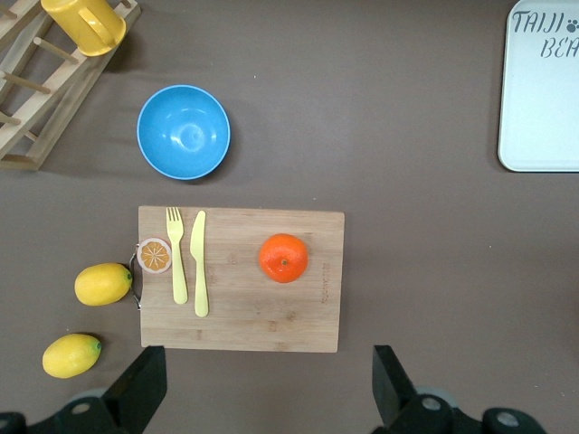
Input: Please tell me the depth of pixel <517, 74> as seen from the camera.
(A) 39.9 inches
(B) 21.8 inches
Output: B
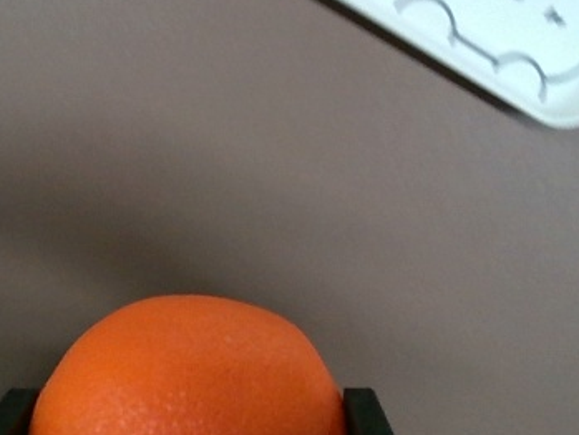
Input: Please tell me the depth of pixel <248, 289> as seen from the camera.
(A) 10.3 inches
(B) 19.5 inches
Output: A
